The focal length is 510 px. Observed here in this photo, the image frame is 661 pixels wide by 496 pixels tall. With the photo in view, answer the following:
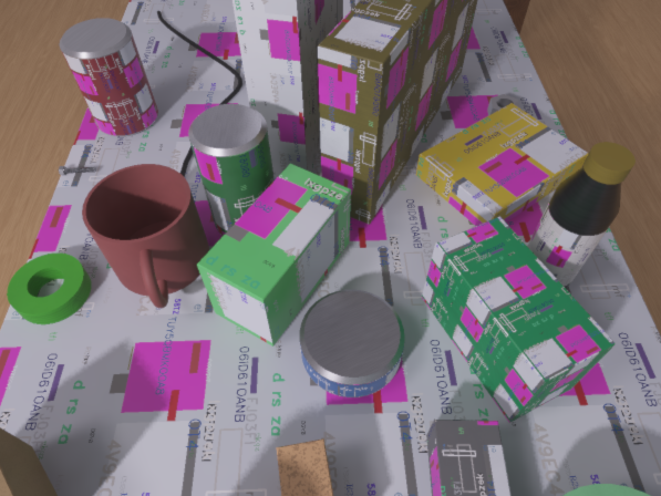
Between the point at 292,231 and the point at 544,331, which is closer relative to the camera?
the point at 544,331

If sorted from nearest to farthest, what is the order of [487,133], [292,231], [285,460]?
[285,460] → [292,231] → [487,133]

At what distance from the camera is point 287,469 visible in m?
0.336

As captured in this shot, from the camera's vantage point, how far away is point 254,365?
0.427 metres

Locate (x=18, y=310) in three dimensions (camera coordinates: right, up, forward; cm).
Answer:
(-27.1, -5.4, 43.9)

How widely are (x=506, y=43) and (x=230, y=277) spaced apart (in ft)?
1.812

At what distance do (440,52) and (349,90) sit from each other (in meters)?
0.169

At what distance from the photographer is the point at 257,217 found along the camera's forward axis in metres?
0.423

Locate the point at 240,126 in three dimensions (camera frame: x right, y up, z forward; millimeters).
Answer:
(-75, 102, 425)

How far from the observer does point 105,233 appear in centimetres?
46.5

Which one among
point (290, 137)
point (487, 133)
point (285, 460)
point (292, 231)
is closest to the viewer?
point (285, 460)

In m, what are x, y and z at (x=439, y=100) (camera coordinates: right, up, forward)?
(0.129, 0.176, 0.605)

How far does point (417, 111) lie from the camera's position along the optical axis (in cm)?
52.7

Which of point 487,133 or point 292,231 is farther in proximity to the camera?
point 487,133

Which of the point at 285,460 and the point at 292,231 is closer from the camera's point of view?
the point at 285,460

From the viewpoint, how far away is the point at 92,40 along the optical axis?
52.7cm

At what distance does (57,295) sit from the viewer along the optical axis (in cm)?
44.8

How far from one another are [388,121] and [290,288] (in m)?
0.166

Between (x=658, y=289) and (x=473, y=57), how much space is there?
90.9cm

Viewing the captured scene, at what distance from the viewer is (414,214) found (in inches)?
20.72

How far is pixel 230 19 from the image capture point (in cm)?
75.8

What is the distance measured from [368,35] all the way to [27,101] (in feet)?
5.693

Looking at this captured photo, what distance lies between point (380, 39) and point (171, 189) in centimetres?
23.3
